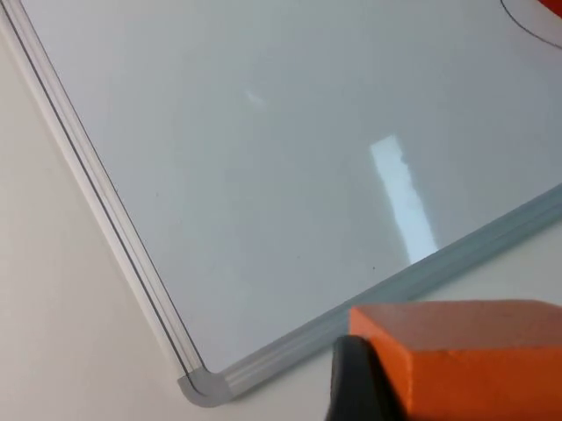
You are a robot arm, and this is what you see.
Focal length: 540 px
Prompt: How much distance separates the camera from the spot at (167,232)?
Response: approx. 32.4 centimeters

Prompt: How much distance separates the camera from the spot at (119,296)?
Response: approx. 32.0 centimeters

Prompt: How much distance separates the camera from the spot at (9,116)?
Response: approx. 32.8 centimeters

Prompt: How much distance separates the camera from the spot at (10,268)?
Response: approx. 31.8 centimeters

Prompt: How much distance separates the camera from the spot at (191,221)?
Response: approx. 32.6 centimeters

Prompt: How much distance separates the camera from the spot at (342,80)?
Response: approx. 34.7 centimeters

